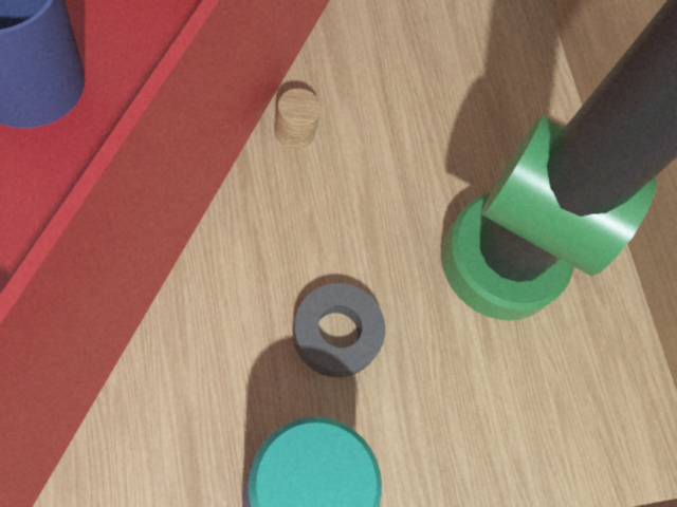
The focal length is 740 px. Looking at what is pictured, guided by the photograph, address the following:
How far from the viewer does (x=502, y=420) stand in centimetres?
54.7

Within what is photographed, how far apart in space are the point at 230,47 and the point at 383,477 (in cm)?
30.6

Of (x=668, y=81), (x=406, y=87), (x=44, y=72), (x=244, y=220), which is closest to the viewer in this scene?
(x=668, y=81)

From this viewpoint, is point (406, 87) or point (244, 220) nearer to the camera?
point (244, 220)

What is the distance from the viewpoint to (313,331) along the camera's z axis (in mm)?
530

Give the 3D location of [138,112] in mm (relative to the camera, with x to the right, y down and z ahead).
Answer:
(-94, -66, 347)

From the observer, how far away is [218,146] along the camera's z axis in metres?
0.517

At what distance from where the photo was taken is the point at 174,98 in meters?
0.381

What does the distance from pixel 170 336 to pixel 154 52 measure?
0.801ft

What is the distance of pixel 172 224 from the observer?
494mm

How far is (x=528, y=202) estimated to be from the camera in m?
0.454

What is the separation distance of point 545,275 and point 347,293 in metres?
0.150

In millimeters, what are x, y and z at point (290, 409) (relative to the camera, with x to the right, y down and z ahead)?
(-34, 111, 526)

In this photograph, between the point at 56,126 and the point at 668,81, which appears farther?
the point at 56,126

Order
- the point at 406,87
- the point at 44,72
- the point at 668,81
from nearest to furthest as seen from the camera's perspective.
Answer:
1. the point at 668,81
2. the point at 44,72
3. the point at 406,87

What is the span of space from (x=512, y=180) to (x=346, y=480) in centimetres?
20.3

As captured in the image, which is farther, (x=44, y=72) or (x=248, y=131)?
(x=248, y=131)

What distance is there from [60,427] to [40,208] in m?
0.176

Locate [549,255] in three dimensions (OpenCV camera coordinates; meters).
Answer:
(0.143, 0.001, 0.502)

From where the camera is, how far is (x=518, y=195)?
0.454m

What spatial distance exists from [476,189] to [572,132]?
202 mm

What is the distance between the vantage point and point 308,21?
0.620 meters

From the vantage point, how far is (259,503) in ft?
1.296
